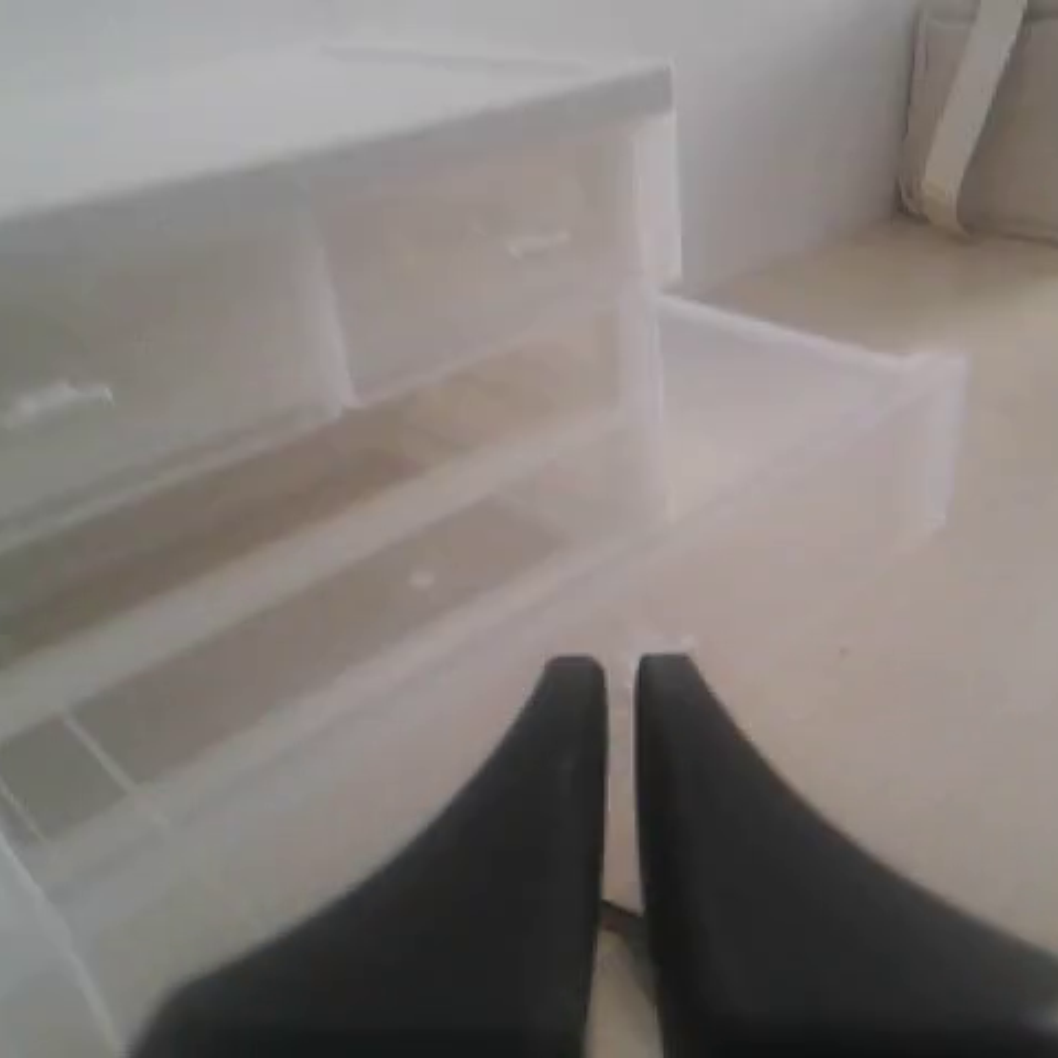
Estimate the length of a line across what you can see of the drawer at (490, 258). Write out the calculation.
True size: about 6.6 cm
Edges: (463, 169), (513, 332)
Apparent size = sqrt((513 - 463)^2 + (332 - 169)^2) = 170 px
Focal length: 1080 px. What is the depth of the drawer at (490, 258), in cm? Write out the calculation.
Distance from the camera = focal length * true size / apparent size = 1080 * 6.6 / 170 = 41.9 cm
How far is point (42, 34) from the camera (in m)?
0.49
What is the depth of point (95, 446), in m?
0.33
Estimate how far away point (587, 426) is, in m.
0.51
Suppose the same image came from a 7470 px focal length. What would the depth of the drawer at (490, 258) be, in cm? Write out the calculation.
Distance from the camera = focal length * true size / apparent size = 7470 * 6.6 / 170 = 290.0 cm
